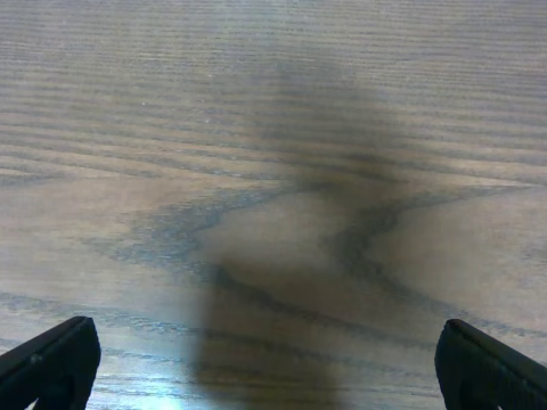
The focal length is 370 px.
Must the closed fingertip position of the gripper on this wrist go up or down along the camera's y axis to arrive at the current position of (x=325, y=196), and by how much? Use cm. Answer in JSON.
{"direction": "up", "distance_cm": 3.8}

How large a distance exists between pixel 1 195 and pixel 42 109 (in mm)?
55

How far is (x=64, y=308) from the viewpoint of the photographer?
178 mm

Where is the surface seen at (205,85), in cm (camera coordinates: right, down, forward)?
(-4.0, -7.0, 21.5)

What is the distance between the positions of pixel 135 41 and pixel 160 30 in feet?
0.056

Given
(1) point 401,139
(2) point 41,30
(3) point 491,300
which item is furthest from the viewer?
(2) point 41,30

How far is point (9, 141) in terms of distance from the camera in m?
0.206

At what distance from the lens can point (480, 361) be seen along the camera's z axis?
78mm

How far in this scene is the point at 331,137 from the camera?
0.671 ft

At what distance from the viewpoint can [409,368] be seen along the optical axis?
16.8 centimetres

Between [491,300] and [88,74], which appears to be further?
[88,74]

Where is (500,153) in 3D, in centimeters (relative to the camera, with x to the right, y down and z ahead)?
(12.2, -2.8, 20.0)

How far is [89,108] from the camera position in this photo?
212mm

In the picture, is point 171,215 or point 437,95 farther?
point 437,95

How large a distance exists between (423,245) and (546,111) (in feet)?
0.355

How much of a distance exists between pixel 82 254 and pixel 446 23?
24.8cm

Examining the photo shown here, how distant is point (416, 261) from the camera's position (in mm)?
183

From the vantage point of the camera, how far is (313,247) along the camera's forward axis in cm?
18.6

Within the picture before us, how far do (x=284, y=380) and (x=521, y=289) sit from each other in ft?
0.396

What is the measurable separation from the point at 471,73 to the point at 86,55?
23.1 cm

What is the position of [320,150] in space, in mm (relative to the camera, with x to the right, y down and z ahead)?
(26, -29, 202)

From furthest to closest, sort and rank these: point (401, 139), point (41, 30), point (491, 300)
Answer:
point (41, 30) > point (401, 139) > point (491, 300)

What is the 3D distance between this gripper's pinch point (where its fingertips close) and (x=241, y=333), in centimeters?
8.4

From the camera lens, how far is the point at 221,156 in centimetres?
20.2

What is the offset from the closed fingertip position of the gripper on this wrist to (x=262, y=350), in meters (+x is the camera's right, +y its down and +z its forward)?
(-0.002, 0.034, 0.076)

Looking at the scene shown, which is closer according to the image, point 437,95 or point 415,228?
point 415,228

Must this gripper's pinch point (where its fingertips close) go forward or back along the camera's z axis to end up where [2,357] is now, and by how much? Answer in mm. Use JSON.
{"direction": "back", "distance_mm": 27}
